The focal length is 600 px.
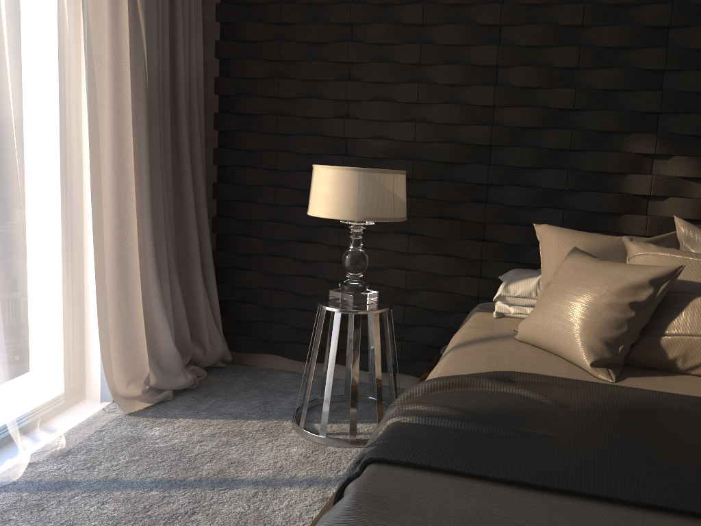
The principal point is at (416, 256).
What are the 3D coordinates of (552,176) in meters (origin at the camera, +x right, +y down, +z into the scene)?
(0.69, -0.41, 3.05)

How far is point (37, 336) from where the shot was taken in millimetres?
2368

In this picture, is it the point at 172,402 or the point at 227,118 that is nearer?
the point at 172,402

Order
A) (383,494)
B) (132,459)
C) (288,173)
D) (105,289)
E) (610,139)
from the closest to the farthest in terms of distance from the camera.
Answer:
(383,494) < (132,459) < (105,289) < (610,139) < (288,173)

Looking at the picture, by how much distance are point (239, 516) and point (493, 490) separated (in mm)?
1222

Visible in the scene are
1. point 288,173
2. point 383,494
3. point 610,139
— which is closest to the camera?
point 383,494

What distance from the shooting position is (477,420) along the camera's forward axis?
1.54 metres

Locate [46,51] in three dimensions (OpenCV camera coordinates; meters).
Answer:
(-1.42, -0.79, 2.32)

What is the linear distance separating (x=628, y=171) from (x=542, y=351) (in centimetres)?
122

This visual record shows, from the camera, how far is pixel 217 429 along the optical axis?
278 cm

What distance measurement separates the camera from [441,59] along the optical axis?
3.12 metres

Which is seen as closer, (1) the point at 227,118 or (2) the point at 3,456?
(2) the point at 3,456

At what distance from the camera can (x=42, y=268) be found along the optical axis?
236cm

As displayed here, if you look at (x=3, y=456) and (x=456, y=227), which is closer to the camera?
(x=3, y=456)

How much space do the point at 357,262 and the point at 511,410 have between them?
1.35 m

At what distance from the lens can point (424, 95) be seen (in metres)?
3.15

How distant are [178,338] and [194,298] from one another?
229 mm

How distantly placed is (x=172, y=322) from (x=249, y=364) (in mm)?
684

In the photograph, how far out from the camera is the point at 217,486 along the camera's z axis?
2298 millimetres

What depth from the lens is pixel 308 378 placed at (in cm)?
301

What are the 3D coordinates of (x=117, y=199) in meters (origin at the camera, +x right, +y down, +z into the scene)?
(-1.36, -0.26, 2.75)

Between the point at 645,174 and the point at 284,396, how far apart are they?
2.19m

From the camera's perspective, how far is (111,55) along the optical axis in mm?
2657
